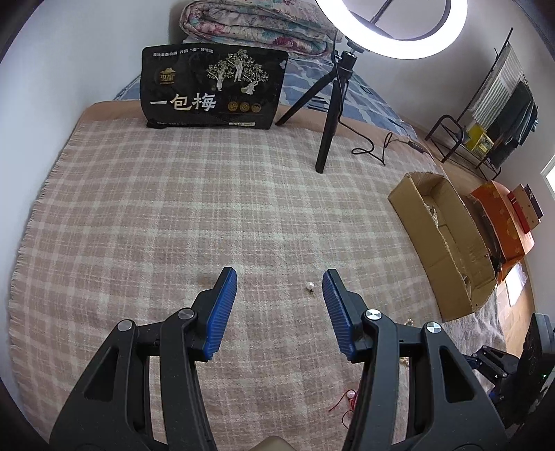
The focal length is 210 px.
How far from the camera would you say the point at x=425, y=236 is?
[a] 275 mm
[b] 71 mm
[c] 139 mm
a
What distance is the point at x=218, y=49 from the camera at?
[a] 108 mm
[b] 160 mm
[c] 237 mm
c
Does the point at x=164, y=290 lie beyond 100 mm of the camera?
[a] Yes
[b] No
a
